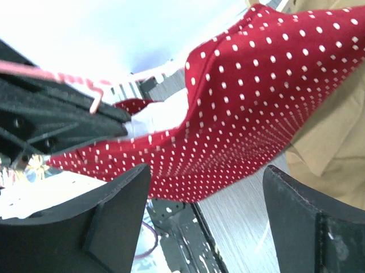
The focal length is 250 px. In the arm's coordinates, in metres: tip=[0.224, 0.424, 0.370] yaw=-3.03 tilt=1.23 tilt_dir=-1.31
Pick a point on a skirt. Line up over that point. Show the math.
Skirt: pixel (256, 108)
Where the gripper would land: (278, 205)
Gap right in the picture ≈ 0.023 m, ignoring height (the point only appears left of the landing spot because of the viewpoint)
Gap up in the picture ≈ 0.062 m
Picture right, in the arm's axes = (cos(yaw), sin(yaw)) = (cos(-3.03), sin(-3.03)) = (-0.994, -0.111)
Picture up, in the arm's axes = (-sin(yaw), cos(yaw)) = (0.111, -0.994)
Move = gap right × picture right + gap up × picture up = 0.023 × (-0.994, -0.111) + 0.062 × (0.111, -0.994) = (-0.016, -0.064) m
Goal = tip + move = (0.224, 0.424) + (-0.016, -0.064) = (0.208, 0.360) m
Distance to move = √((-0.016)² + (-0.064)²) = 0.066 m
Lined up before the move (within 0.02 m)? 0.066 ≥ 0.02, so no
